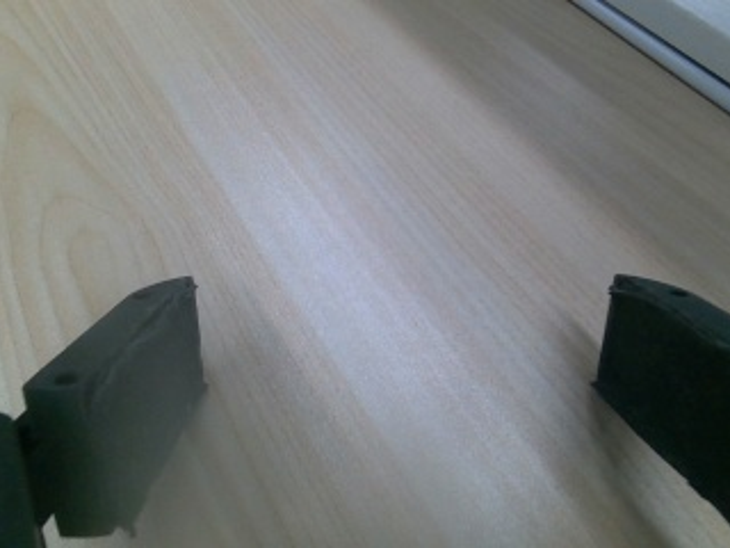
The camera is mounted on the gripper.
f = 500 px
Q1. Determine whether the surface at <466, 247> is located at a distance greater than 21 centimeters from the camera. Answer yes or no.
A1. No

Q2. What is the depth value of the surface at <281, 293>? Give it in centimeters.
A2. It's 11.0 centimeters away.

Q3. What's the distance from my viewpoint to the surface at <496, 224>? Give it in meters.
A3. Estimated at 0.119 meters.

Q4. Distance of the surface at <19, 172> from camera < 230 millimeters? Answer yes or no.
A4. Yes

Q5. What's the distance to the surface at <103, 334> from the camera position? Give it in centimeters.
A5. Looks like 6.7 centimeters.

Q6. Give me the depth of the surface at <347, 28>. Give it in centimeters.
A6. Its depth is about 15.4 centimeters.

